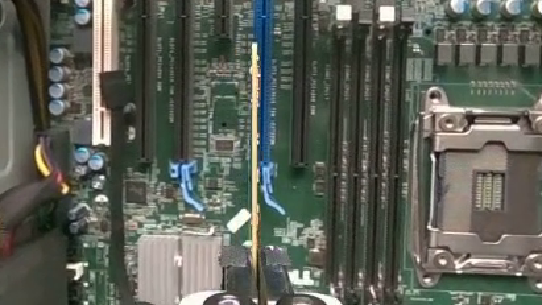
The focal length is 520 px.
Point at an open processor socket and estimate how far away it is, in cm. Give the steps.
Location: (492, 184)
Endpoints: (487, 273), (493, 108)
Span in the image = sqrt((493 - 487)^2 + (273 - 108)^2) = 165 px
Real span: about 8.4 cm
Depth = focal length * real span / span in the image = 520 * 8.4 / 165 = 26.5 cm
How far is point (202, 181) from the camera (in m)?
0.279
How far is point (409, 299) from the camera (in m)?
0.271
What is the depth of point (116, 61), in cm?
27.6
